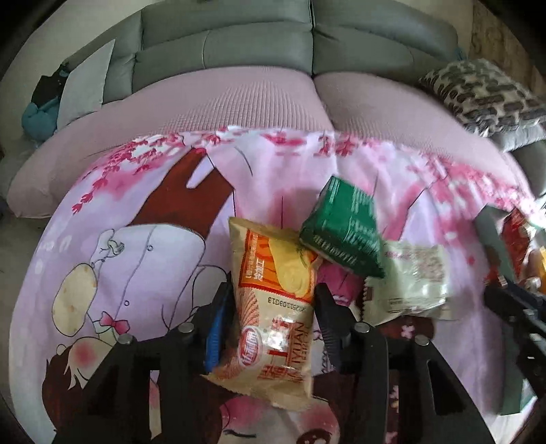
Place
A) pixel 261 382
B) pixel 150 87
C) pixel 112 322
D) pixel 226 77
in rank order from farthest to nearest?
1. pixel 150 87
2. pixel 226 77
3. pixel 112 322
4. pixel 261 382

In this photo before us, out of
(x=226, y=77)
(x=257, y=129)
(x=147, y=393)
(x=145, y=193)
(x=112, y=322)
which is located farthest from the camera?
(x=226, y=77)

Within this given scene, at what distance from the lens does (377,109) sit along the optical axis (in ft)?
1.102

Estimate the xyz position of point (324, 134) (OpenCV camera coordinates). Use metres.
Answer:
(0.064, -0.110, 0.241)

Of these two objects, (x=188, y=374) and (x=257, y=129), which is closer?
(x=188, y=374)

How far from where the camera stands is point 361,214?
124mm

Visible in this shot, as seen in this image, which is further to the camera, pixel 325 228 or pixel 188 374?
pixel 325 228

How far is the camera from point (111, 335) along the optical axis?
9.2 cm

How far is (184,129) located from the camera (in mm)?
289

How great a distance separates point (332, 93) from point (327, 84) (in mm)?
110

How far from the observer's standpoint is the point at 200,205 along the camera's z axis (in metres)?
0.157

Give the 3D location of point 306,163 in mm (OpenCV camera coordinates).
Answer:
(33, -58, 200)

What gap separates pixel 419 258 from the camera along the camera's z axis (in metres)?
0.119

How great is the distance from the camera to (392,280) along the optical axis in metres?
0.111

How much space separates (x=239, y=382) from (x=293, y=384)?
0.085 feet

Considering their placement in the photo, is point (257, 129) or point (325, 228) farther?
point (257, 129)

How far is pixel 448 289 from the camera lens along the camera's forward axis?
0.105 meters

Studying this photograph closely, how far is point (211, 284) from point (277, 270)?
0.046 m

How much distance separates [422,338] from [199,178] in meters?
0.195

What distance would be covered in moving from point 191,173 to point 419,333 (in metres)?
0.228

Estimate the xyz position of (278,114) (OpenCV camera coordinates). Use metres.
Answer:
(0.009, -0.178, 0.316)

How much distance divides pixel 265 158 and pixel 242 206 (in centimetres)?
6.9

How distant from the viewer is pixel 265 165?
19.3cm
